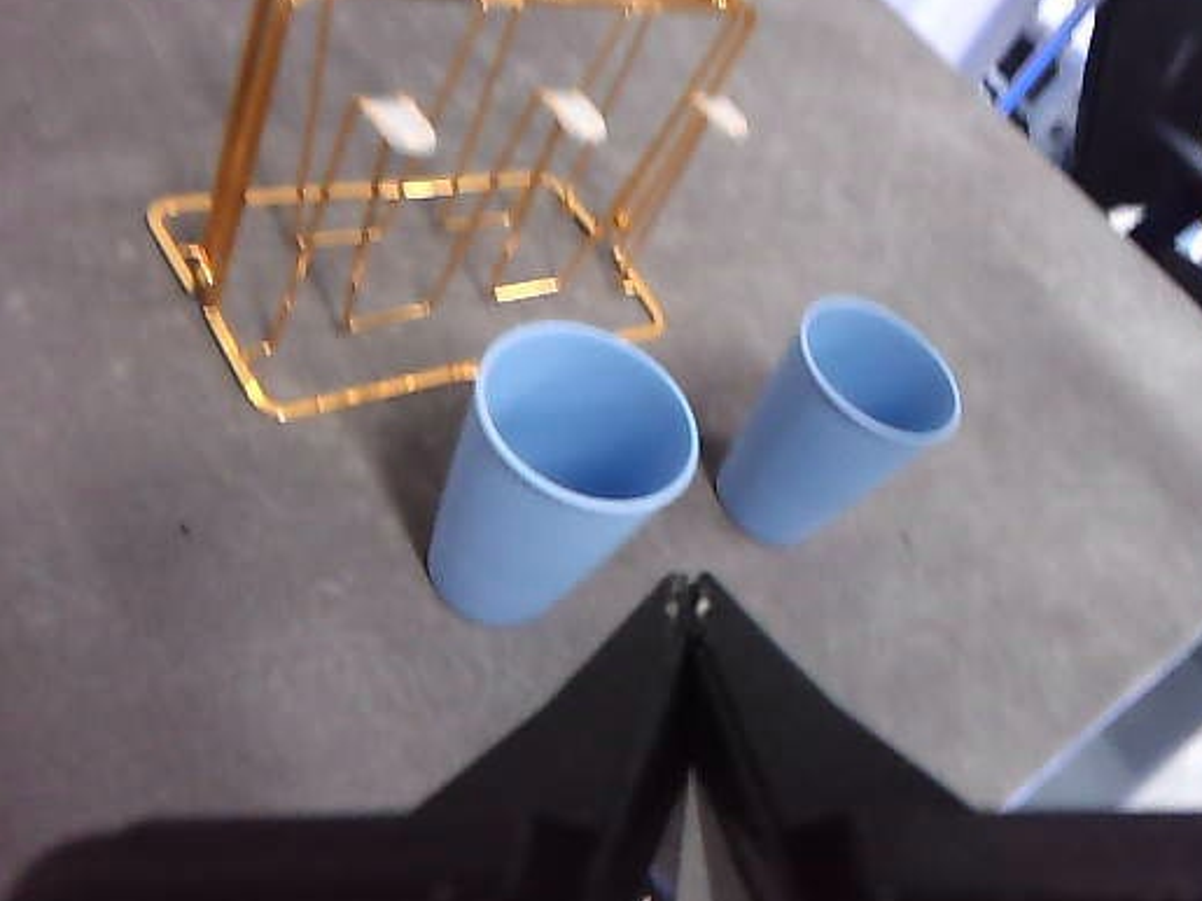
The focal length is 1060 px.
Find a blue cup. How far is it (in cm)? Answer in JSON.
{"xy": [853, 416], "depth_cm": 44.9}
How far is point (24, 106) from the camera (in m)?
0.477
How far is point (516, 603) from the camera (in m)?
0.402
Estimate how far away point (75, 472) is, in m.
0.384
